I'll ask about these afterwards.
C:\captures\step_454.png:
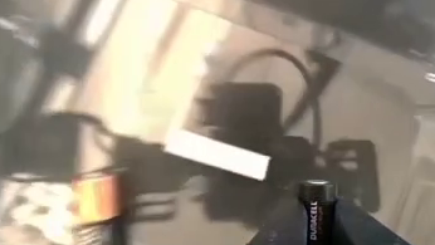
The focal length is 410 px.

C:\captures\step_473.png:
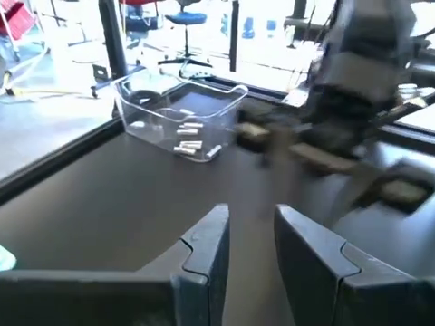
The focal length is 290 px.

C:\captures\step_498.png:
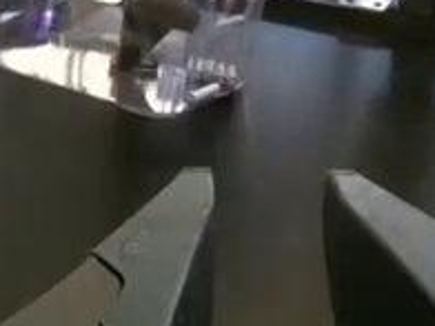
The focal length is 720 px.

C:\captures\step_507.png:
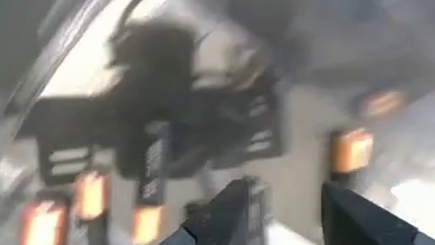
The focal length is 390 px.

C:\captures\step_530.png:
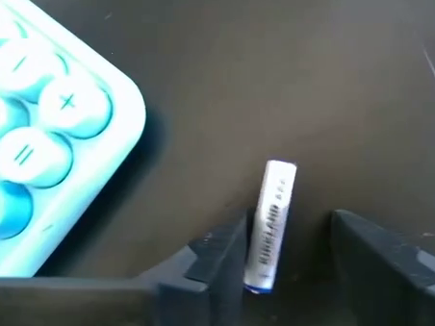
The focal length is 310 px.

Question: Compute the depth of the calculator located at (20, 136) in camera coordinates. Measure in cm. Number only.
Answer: 9.7

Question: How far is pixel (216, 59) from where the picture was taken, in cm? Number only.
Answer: 10.6

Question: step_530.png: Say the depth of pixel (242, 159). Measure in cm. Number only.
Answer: 10.1

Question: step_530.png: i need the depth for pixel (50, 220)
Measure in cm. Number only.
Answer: 9.7

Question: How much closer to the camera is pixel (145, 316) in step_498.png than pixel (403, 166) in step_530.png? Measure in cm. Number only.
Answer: 2.6

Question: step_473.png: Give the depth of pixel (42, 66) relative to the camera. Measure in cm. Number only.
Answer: 352.6

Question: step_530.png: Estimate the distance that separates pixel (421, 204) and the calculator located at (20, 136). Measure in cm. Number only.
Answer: 12.1

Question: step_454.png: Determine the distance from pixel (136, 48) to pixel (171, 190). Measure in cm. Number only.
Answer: 5.8

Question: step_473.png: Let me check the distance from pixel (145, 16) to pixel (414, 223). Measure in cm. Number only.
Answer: 378.7

